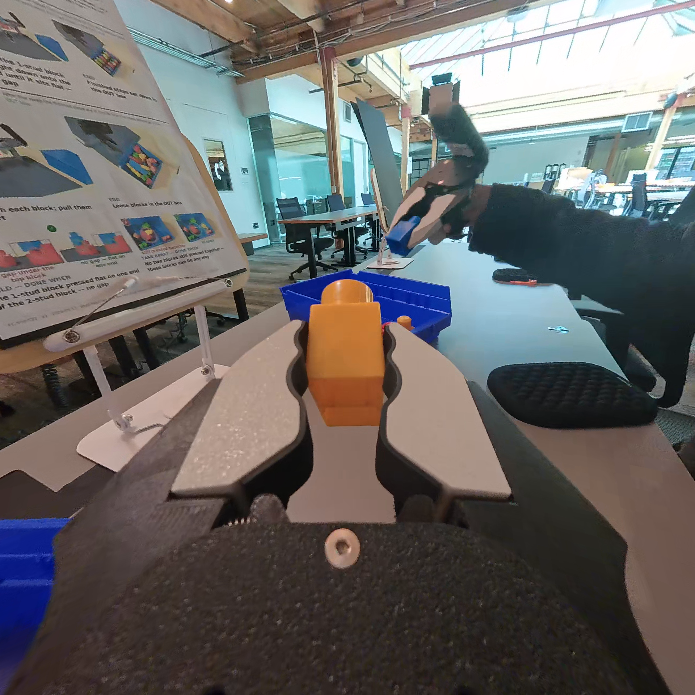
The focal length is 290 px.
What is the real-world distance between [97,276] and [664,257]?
677mm

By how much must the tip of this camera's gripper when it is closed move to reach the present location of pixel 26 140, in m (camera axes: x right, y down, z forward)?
(-0.302, -0.186, 0.131)

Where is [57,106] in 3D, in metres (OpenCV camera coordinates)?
(-0.297, -0.247, 0.298)

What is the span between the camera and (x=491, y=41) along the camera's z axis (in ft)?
16.158

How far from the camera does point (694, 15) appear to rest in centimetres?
398.2

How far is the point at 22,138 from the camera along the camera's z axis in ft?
0.895

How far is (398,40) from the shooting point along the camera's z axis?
4.096m

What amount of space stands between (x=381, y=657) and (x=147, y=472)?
5.6 cm

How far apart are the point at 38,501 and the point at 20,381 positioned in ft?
8.069

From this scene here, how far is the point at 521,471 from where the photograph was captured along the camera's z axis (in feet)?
0.217

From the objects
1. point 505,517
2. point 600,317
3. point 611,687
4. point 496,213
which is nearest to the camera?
point 611,687

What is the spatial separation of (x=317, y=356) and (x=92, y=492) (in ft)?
1.194

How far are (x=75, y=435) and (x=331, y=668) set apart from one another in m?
0.521

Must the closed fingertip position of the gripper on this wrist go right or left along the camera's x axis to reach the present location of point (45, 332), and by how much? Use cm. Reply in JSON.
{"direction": "left", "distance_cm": 27.4}

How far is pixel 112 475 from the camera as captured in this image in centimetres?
33.7

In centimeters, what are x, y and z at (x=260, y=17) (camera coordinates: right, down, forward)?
(-132.9, -503.5, 445.0)

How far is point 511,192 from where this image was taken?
443 mm

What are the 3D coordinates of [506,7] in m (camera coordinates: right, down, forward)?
(1.973, -4.204, 3.609)

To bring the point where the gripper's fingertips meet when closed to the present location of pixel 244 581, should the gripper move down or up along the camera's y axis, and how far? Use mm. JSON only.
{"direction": "down", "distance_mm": 45}

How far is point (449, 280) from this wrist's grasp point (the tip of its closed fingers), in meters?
0.949

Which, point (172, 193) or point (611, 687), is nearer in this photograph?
point (611, 687)

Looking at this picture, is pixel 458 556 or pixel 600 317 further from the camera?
pixel 600 317

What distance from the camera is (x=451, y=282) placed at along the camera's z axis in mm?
966

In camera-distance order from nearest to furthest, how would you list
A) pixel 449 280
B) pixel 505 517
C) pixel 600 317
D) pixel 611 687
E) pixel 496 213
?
pixel 611 687
pixel 505 517
pixel 496 213
pixel 600 317
pixel 449 280

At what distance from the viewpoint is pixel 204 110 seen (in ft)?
16.017

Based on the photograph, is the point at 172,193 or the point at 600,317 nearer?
the point at 172,193

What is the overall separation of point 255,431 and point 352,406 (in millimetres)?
64
